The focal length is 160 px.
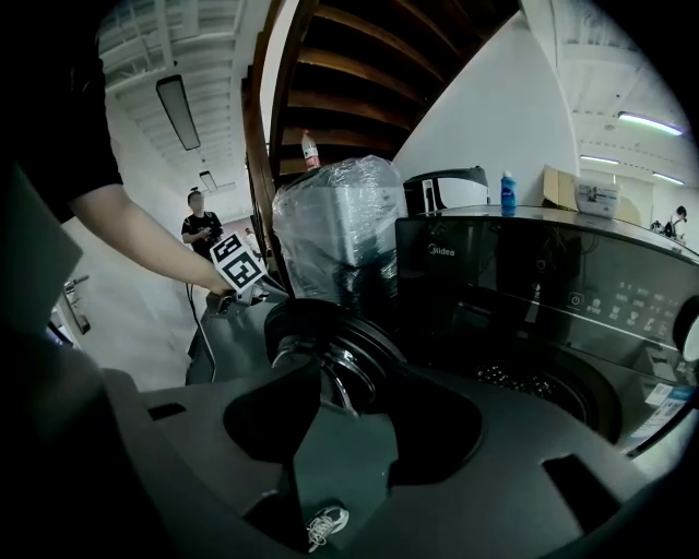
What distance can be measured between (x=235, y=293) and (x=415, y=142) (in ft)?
6.26

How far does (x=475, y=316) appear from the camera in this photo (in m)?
0.22

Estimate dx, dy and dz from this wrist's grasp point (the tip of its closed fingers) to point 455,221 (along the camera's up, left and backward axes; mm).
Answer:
(136, -151, -95)

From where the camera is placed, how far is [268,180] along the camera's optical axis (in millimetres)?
1127

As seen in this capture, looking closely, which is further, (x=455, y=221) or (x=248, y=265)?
(x=248, y=265)

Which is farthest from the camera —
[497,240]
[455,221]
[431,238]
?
[431,238]

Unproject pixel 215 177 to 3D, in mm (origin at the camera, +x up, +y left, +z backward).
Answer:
(2249, 2976, -2627)

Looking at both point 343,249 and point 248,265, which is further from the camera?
point 343,249

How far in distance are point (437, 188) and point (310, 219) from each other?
33.65 inches

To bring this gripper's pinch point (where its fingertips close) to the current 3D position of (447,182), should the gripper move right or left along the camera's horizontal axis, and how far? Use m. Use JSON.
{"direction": "right", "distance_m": 0.607}

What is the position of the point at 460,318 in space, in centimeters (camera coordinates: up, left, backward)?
(-6.2, -17.8, -24.2)

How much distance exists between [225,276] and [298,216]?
1.599 ft

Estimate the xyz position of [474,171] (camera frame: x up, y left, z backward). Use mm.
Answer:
(708, -791, -814)

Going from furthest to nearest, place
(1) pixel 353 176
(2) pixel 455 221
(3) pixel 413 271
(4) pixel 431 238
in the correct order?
1. (1) pixel 353 176
2. (3) pixel 413 271
3. (4) pixel 431 238
4. (2) pixel 455 221

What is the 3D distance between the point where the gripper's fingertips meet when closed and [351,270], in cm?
55.3

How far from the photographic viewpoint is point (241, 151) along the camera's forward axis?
2.23 metres

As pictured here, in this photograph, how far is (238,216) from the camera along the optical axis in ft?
12.22

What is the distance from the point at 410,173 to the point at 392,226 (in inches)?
50.41

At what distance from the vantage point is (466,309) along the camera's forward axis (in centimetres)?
22.8

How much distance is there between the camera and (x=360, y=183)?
55.7 centimetres

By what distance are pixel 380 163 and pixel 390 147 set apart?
120.7 cm

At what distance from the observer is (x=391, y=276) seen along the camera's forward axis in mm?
744

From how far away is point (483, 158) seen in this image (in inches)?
36.69

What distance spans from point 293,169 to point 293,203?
827mm

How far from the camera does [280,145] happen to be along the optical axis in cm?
90.2

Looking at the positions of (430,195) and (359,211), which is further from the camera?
(430,195)
